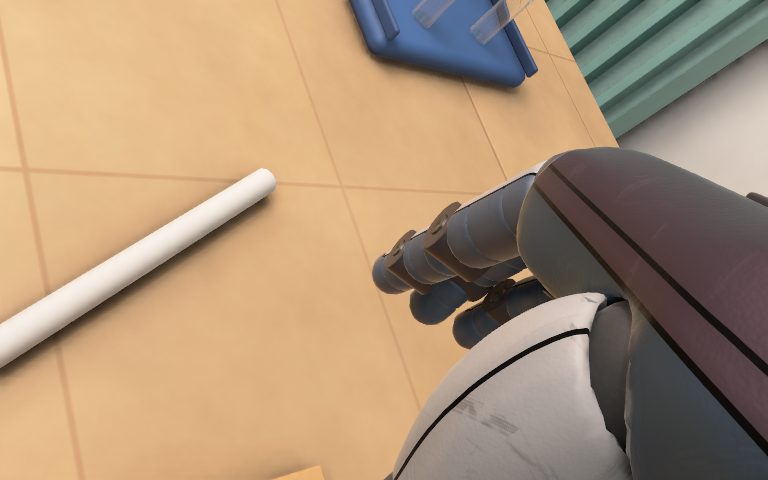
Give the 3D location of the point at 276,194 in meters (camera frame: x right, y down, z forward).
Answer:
(-0.084, -0.035, 0.533)

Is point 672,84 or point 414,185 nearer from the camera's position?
point 414,185

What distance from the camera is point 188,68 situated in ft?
1.760

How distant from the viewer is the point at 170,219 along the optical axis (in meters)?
0.461

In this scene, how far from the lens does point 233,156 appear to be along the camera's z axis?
523mm

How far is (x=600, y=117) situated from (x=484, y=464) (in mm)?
1016

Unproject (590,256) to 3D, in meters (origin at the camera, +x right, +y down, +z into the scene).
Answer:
(0.027, 0.002, 0.088)

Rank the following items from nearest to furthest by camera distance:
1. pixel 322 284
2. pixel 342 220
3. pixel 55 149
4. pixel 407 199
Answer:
pixel 55 149, pixel 322 284, pixel 342 220, pixel 407 199

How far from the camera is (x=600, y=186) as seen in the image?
0.315ft

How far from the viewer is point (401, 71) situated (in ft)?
2.400

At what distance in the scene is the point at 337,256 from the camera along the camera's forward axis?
543 millimetres

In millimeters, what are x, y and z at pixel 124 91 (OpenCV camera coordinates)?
(-184, -105, 486)

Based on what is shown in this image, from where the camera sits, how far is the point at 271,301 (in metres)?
0.482

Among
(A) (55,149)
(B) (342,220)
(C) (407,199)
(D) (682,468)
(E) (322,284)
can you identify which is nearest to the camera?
(D) (682,468)

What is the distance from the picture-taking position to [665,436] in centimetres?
6.2

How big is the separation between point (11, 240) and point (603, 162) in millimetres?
375

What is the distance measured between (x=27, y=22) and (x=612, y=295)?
19.30 inches

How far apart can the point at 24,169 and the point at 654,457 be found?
1.404 feet

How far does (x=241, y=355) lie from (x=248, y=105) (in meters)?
0.218

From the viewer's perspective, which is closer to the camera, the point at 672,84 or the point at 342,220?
the point at 342,220

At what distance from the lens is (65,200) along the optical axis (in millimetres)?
419

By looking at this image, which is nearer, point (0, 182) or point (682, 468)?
point (682, 468)

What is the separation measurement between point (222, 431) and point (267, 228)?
6.23 inches
